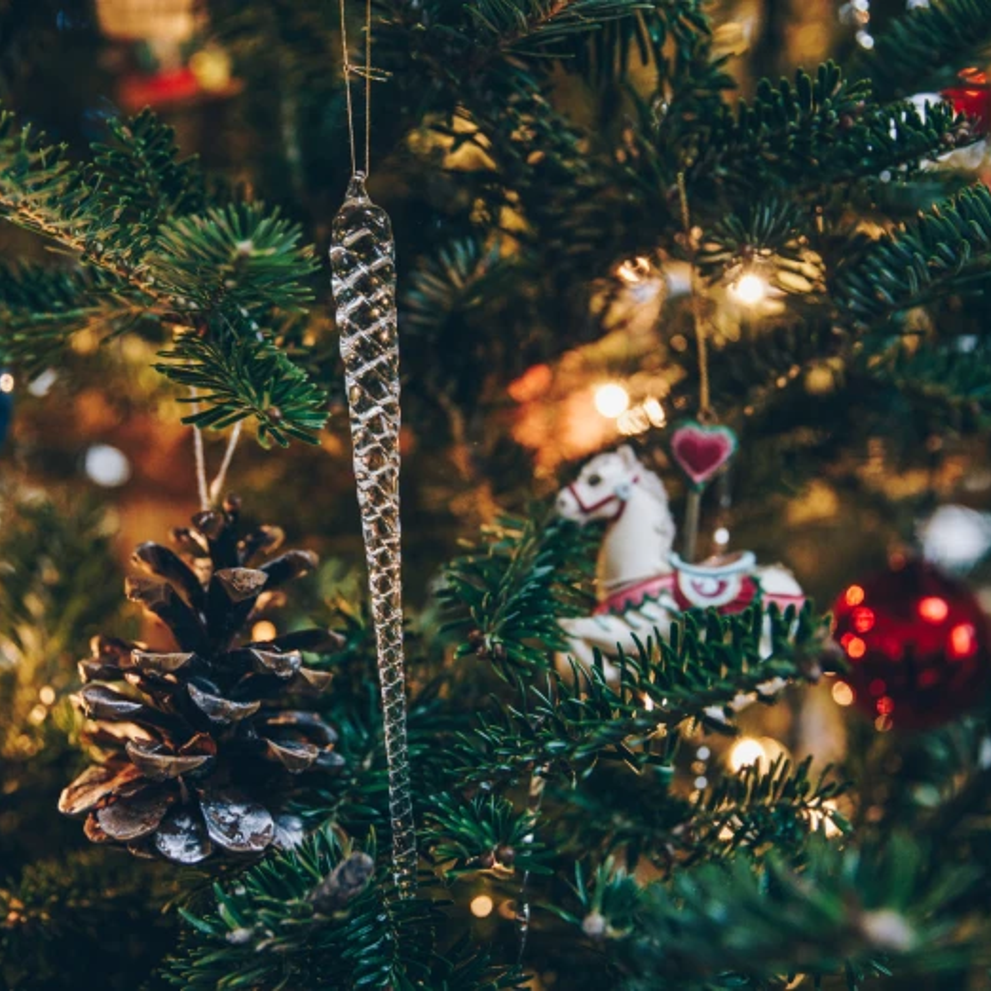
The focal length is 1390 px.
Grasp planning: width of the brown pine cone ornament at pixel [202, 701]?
Roughly 2.3 inches.

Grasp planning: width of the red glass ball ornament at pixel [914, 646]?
Roughly 2.0 inches.

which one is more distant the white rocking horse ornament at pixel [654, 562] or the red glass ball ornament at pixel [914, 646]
The red glass ball ornament.

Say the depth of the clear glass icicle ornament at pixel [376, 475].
Roughly 11.3 inches.

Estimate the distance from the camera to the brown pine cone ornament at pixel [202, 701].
Roughly 11.7 inches.

